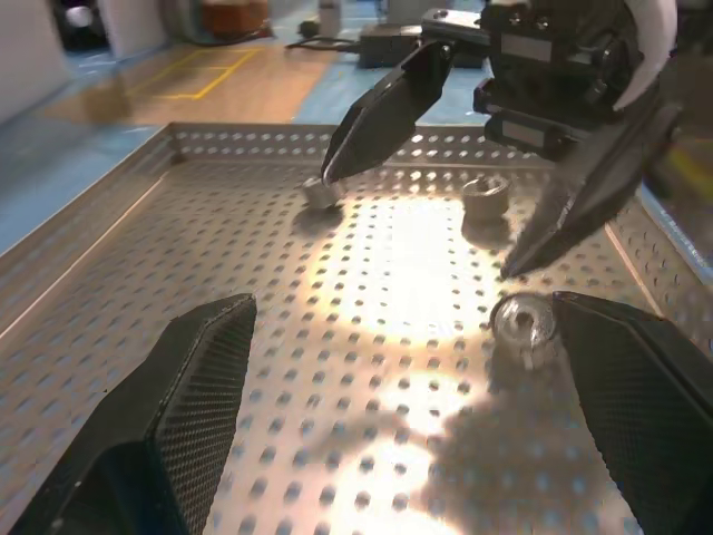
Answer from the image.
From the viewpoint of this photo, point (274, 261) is 30.7 centimeters away.
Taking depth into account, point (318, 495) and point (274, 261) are 16.8 centimeters apart.
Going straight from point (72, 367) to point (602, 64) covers 28.1 centimeters.
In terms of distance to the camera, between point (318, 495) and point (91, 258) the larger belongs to point (91, 258).
